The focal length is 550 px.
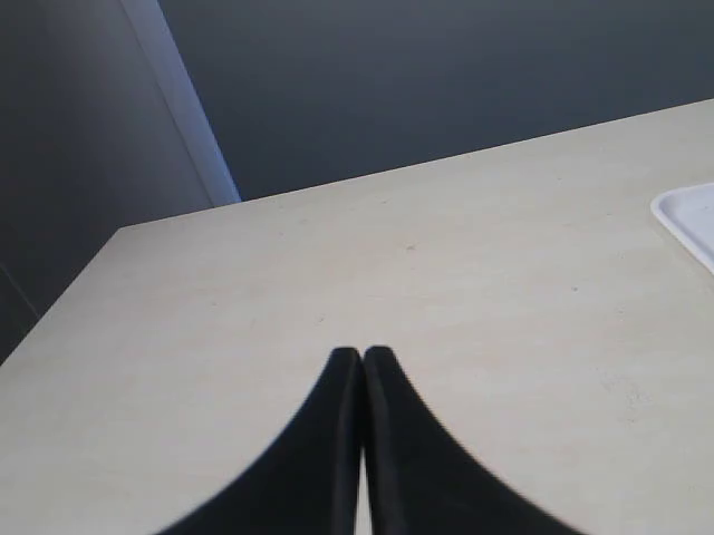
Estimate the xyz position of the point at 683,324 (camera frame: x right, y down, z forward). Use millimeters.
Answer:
(214, 54, 361)

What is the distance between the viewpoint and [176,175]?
3.446 ft

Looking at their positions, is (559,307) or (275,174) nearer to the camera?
(559,307)

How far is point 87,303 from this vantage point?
604mm

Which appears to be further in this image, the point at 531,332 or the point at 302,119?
the point at 302,119

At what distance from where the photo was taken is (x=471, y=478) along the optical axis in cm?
7.0

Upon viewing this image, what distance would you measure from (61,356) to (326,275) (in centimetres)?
26.2

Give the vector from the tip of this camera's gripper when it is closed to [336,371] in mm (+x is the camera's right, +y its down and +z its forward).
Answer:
(-5, -8, -18)

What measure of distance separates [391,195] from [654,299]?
316 mm

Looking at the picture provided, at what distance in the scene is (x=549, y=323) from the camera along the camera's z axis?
1.292ft

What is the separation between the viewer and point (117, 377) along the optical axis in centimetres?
47.3

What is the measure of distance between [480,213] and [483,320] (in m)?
0.17

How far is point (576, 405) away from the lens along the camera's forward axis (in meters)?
0.33

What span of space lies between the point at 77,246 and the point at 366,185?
2.259 feet

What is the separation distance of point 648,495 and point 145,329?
0.43 m

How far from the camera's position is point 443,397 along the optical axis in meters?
0.36

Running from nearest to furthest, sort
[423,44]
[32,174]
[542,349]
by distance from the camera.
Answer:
[542,349], [423,44], [32,174]

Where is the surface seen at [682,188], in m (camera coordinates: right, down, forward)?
(0.292, -0.048, 0.495)

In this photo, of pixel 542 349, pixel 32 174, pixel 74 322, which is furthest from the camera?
pixel 32 174

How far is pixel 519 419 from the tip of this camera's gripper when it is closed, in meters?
0.25

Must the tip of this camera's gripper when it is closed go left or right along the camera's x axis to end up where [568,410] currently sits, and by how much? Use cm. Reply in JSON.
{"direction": "right", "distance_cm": 12.5}

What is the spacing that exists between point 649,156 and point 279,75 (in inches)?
22.77

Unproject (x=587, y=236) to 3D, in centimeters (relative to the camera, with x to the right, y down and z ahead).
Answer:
(19.9, -0.5, 47.2)

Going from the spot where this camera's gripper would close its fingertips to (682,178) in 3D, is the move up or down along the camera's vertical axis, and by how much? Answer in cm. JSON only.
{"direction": "up", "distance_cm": 9.2}

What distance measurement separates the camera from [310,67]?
35.62 inches

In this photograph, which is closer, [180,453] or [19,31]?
[180,453]

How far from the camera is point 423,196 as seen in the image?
0.61m
